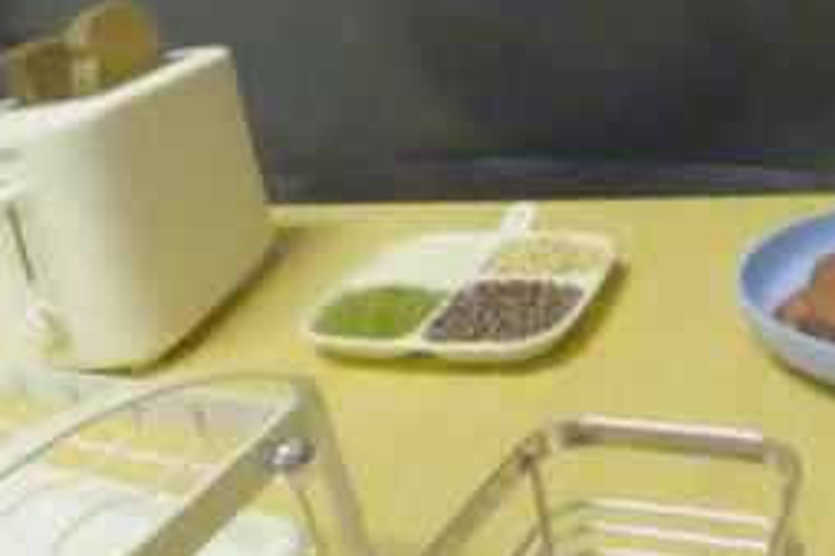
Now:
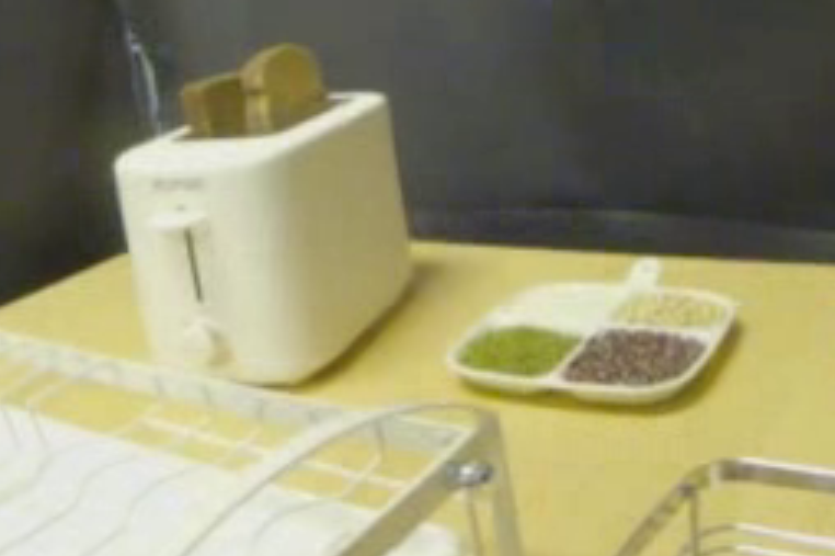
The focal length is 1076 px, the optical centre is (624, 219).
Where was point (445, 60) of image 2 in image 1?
[305, 14]
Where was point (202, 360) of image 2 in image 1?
[40, 348]
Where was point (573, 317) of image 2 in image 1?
[440, 272]
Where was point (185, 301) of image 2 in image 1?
[17, 283]
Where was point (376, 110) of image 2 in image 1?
[216, 64]
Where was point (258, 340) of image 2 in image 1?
[95, 321]
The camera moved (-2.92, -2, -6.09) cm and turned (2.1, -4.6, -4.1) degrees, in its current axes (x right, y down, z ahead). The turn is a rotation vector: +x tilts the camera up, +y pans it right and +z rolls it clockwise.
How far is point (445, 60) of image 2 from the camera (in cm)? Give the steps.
Match in image 1: (305, 14)
Lens distortion: too large to triangulate
Depth by eye ≈ 102.3 cm
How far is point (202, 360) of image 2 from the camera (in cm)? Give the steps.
Match in image 1: (40, 348)
Lens distortion: too large to triangulate
Depth by eye ≈ 63.2 cm
